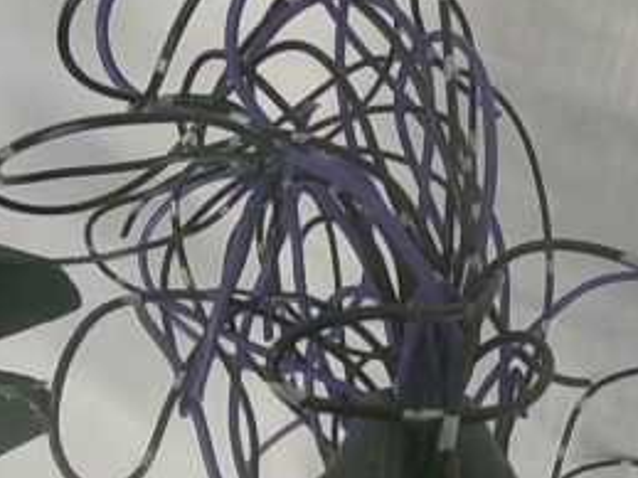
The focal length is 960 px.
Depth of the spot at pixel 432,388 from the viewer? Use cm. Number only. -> 13.0
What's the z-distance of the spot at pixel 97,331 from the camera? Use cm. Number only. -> 33.6
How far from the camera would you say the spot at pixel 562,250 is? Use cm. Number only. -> 22.5
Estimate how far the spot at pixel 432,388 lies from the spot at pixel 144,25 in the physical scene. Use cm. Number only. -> 21.0
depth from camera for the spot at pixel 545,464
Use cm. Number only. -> 23.6
